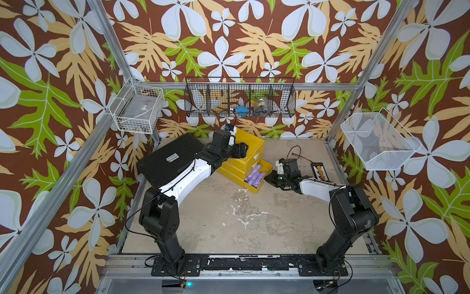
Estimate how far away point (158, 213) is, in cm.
49.3
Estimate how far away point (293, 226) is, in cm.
87.0
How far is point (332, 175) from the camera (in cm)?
105.1
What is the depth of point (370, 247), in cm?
82.7
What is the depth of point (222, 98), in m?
0.997
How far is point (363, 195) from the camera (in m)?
0.511
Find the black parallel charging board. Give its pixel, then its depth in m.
(321, 174), 1.039 m
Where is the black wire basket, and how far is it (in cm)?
(229, 97), 99.1 cm
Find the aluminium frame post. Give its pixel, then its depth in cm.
(387, 41), 78.1 cm
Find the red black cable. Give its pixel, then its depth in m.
(293, 153), 1.149 m
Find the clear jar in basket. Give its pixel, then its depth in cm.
(262, 107), 99.7 cm
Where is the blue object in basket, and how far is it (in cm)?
(242, 111), 95.7 cm
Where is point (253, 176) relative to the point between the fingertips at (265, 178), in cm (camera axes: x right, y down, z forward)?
-6.3, -1.2, 0.9
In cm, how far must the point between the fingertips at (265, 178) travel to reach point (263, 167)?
8.6
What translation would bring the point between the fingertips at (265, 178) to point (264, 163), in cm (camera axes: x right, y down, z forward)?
0.5, -8.1, 6.0
